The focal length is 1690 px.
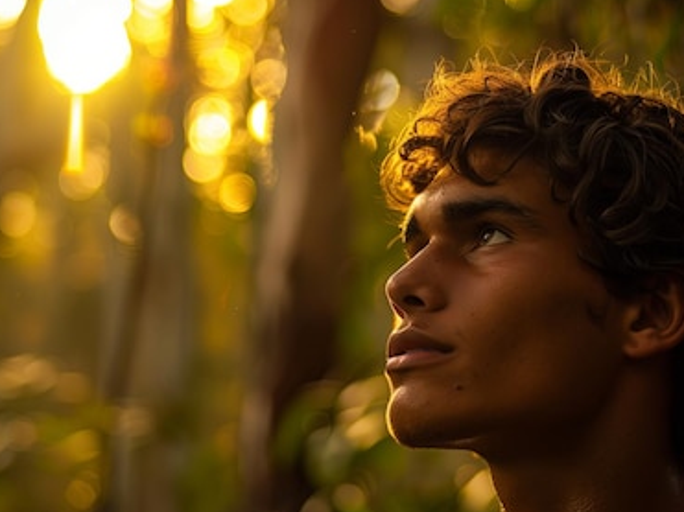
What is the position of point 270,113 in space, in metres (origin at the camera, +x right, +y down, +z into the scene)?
(-0.28, -0.55, 6.54)

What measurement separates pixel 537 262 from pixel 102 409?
5.29m

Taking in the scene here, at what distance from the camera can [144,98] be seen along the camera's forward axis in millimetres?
9739

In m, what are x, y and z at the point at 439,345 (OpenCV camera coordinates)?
(0.14, 0.12, 2.35)

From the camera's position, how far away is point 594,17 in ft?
15.2

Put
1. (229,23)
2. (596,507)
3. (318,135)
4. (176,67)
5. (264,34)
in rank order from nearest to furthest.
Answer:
1. (596,507)
2. (318,135)
3. (176,67)
4. (264,34)
5. (229,23)

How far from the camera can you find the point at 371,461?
13.7ft

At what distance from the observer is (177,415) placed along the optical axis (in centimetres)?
830

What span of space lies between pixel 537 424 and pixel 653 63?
1.21 meters

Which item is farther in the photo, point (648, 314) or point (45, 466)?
point (45, 466)

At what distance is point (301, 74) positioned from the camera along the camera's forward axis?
19.7 ft

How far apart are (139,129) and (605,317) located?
6.72 m

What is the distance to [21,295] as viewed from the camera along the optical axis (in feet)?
90.4

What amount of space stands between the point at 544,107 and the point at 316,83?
3491mm

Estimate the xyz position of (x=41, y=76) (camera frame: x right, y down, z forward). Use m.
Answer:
(-1.63, -0.98, 9.22)

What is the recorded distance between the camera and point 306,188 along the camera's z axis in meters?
6.11

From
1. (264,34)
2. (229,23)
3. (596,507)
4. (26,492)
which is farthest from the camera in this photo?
(26,492)

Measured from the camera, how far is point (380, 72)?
6.68m

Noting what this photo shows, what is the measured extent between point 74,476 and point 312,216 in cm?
407

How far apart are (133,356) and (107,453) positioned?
1.86 meters

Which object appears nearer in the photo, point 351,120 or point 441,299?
point 441,299

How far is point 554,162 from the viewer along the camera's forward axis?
243cm

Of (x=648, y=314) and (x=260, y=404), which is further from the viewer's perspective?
(x=260, y=404)
